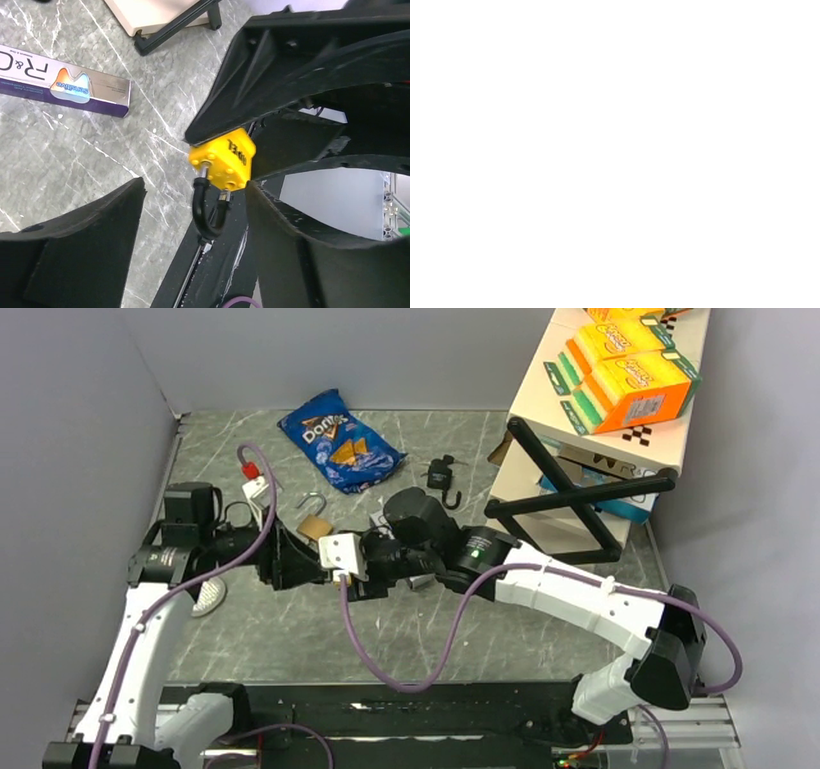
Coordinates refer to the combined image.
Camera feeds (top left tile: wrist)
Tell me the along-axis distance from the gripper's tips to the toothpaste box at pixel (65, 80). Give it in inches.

Approximately 8.4 inches

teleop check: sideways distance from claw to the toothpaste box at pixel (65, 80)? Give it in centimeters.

Left: 18.8 centimeters

